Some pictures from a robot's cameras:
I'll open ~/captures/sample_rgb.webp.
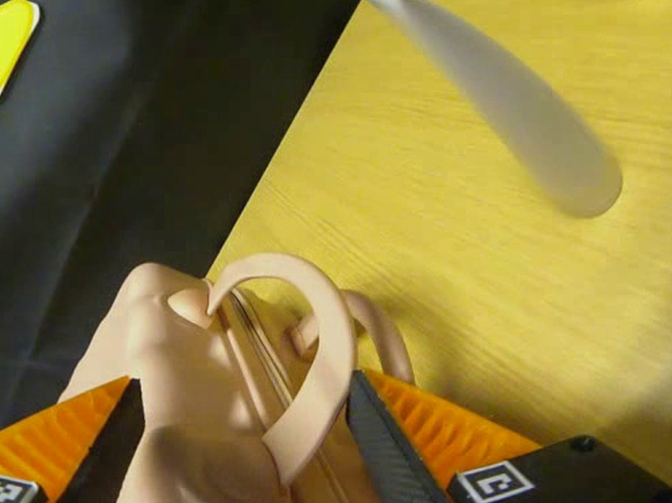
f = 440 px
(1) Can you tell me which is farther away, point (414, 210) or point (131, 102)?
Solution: point (131, 102)
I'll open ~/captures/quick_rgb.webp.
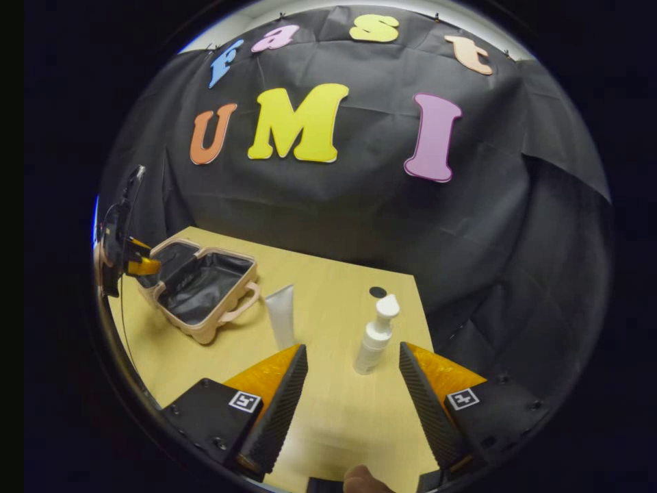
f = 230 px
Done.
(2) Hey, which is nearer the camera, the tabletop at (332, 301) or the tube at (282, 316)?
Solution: the tube
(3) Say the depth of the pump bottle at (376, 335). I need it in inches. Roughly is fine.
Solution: 12 in
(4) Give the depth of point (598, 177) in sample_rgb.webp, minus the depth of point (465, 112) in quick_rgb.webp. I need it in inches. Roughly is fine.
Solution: -10 in
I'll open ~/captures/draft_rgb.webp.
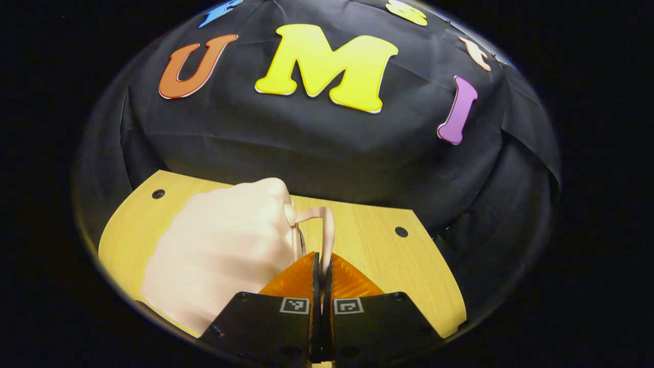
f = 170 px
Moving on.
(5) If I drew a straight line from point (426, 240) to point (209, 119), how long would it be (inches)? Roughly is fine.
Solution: 32 in
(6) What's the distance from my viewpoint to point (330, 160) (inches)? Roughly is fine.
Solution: 18 in
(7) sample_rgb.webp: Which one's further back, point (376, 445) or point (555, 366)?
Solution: point (555, 366)
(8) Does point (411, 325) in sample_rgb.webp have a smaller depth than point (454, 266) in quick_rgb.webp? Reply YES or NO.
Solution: YES
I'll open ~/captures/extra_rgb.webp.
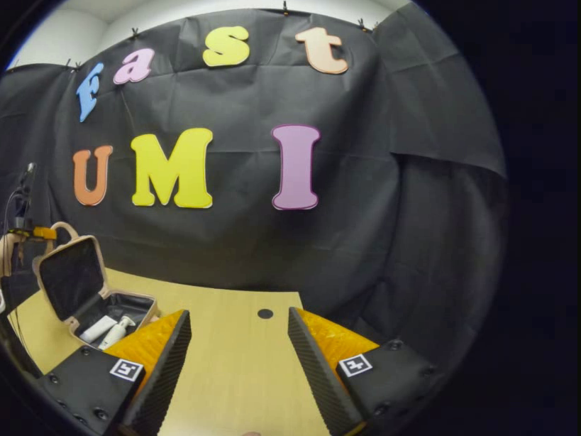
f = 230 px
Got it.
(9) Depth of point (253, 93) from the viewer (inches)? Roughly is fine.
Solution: 26 in
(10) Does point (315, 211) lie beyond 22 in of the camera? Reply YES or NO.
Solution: YES
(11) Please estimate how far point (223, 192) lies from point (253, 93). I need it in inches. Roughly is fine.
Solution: 17 in
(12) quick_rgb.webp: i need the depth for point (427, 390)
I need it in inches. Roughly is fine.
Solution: 3 in
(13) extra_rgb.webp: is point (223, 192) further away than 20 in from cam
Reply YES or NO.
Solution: YES
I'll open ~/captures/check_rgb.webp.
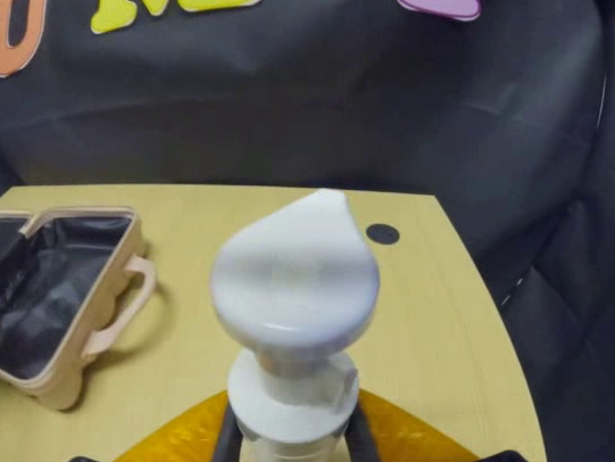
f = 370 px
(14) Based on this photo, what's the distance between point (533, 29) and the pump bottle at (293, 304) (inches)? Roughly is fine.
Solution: 29 in
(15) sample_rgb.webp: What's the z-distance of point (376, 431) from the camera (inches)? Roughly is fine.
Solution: 5 in
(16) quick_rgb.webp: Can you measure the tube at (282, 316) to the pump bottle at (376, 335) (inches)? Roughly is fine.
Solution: 6 in
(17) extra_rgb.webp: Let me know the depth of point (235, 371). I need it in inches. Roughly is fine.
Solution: 17 in
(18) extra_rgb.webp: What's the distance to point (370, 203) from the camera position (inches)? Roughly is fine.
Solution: 32 in
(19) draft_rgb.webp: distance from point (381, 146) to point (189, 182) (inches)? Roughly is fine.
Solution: 26 in
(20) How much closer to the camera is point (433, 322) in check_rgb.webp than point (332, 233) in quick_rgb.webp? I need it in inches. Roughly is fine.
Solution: 13 in
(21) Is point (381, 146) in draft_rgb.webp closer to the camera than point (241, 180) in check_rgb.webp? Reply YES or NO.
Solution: YES
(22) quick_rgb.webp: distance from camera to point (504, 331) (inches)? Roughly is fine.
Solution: 22 in
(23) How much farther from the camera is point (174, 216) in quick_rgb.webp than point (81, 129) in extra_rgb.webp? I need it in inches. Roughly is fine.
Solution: 13 in
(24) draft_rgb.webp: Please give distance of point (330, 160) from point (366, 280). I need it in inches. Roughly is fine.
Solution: 16 in
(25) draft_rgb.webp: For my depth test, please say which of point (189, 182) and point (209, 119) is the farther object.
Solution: point (189, 182)
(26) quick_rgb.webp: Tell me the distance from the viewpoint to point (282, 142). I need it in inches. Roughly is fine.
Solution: 25 in
